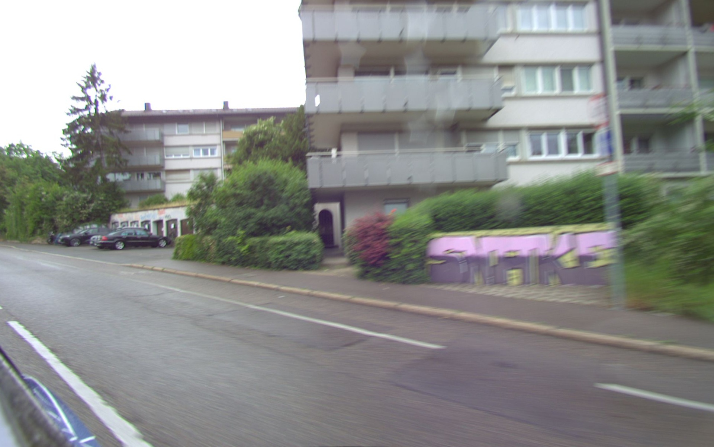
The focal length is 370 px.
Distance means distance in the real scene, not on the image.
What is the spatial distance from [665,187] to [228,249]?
12530 millimetres

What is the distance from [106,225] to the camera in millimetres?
38494

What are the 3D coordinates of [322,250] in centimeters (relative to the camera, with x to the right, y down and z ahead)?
(-102, 96, 1314)

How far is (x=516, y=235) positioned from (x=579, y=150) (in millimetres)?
11200

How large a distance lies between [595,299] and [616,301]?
1.54ft

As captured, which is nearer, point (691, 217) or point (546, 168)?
point (691, 217)

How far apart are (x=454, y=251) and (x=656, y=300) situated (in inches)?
157

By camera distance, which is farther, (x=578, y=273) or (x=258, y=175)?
(x=258, y=175)

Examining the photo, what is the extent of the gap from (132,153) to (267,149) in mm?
26361

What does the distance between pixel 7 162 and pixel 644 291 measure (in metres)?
74.8

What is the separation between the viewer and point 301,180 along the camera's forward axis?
14.8 metres

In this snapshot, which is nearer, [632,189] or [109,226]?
[632,189]

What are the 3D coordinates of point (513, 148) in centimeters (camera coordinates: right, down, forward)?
(722, -319, 1652)

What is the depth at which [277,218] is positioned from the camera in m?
13.2

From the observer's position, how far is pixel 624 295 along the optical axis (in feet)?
21.3

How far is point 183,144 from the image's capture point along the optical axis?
44.8 meters

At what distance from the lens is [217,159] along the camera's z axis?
45.0 m

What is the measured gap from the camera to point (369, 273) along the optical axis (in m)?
9.94

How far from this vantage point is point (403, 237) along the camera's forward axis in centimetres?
938

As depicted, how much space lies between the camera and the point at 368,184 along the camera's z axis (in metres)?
14.2

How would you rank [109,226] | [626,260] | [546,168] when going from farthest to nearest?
1. [109,226]
2. [546,168]
3. [626,260]

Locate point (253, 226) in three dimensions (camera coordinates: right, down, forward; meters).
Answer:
(-3.49, 0.15, 13.26)

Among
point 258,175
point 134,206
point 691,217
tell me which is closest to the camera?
point 691,217
